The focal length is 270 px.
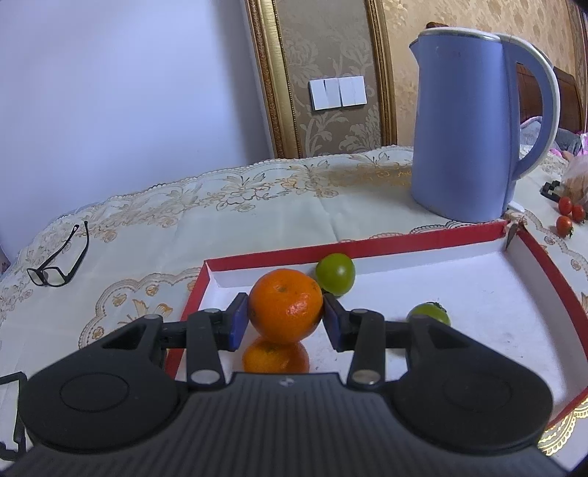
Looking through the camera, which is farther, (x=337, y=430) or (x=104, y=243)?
(x=104, y=243)

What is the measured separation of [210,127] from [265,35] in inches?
12.76

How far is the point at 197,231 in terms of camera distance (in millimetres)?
359

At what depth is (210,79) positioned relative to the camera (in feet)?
2.278

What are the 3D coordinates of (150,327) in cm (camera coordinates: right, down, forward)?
(-4.7, 3.3, 8.2)

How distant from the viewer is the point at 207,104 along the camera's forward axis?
0.730 meters

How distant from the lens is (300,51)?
0.633 meters

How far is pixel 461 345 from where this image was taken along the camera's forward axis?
0.068 m

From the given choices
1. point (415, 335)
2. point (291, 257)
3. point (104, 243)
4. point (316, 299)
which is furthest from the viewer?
point (104, 243)

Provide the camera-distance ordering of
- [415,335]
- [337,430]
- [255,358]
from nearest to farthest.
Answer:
[337,430] → [415,335] → [255,358]

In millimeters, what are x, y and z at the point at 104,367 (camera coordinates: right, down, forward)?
(-49, 37, 56)

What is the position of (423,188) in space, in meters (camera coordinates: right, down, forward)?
(0.177, -0.056, 0.317)

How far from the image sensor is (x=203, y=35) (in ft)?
2.029

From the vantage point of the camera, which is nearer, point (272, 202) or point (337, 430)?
point (337, 430)

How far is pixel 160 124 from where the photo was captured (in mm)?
723

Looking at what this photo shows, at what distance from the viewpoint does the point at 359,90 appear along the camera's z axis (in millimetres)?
718

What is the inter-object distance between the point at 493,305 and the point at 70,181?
1.091 m

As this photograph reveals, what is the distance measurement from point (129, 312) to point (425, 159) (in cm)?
38.3

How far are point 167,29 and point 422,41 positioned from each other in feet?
2.345

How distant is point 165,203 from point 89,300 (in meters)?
0.233

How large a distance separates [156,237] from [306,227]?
0.709 feet

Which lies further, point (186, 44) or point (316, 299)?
point (186, 44)

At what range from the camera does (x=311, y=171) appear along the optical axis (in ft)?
1.535
